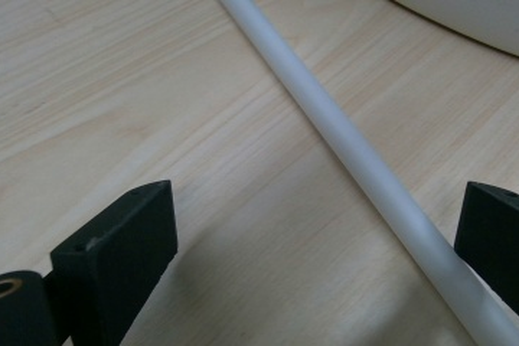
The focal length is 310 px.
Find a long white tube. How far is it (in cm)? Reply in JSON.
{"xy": [493, 330], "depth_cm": 7.9}
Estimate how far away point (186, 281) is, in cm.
9.8
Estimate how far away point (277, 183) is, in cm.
11.4
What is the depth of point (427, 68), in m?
0.141
